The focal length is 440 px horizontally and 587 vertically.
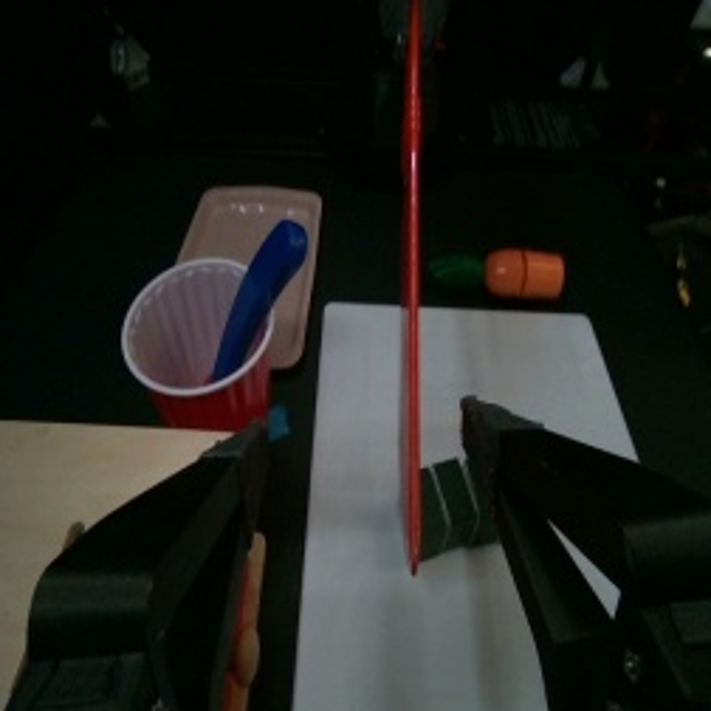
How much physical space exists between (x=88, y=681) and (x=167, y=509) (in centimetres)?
2.6

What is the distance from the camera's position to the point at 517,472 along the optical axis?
0.381 ft

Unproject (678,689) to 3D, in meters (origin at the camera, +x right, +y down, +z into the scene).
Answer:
(0.054, 0.042, 0.072)

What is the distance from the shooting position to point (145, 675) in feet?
0.203

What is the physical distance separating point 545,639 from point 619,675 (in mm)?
22

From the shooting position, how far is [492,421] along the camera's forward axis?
0.132 m

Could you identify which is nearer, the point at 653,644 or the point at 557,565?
the point at 653,644

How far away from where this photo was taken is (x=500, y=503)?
0.414 ft

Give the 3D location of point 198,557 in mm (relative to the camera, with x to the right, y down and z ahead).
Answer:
(-29, 28, 81)

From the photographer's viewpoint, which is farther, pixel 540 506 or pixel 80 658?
pixel 540 506

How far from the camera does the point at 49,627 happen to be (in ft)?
0.204

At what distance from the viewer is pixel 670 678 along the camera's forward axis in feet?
0.240

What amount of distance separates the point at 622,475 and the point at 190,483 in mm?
93

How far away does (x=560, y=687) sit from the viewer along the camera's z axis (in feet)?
0.335

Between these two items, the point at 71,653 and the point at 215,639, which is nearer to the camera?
the point at 71,653

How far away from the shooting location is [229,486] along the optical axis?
0.102 m

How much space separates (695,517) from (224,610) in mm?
98

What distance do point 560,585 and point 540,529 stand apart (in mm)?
13

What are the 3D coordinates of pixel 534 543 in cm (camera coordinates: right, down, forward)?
(4.9, 3.8, 11.7)

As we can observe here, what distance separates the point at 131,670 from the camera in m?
0.062
